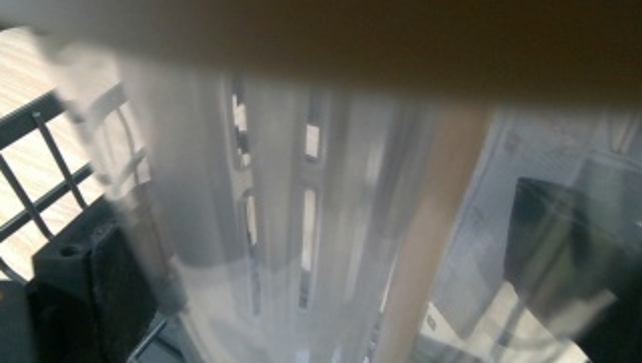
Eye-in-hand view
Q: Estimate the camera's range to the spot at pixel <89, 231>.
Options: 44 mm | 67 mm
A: 67 mm
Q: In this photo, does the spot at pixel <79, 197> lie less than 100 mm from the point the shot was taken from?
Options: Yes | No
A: No
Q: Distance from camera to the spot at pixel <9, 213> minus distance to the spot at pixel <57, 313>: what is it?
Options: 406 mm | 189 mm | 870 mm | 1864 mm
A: 189 mm
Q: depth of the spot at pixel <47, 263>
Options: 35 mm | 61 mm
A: 61 mm
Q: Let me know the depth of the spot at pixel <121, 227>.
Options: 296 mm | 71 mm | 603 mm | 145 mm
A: 71 mm
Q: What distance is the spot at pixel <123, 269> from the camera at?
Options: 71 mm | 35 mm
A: 71 mm
